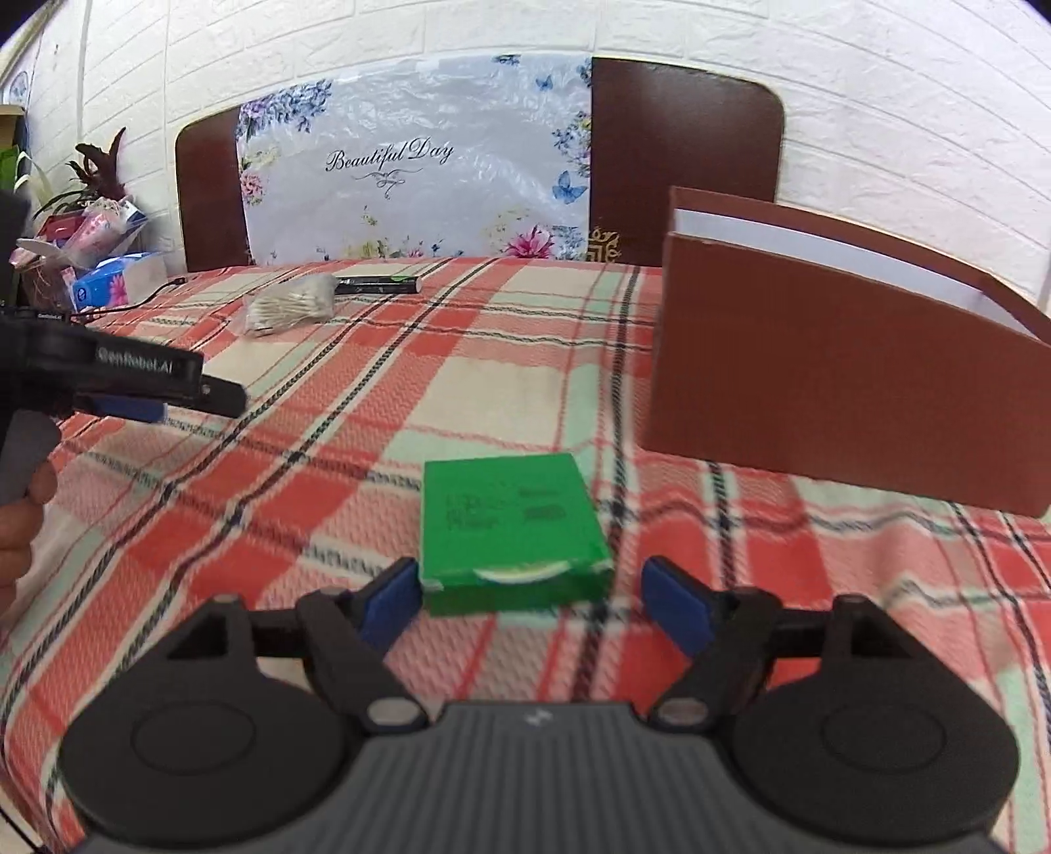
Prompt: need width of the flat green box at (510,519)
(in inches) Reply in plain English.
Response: Just about 2.0 inches.

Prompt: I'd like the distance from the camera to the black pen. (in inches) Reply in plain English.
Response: About 14.9 inches.

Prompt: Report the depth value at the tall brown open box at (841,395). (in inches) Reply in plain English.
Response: I'd estimate 6.8 inches.

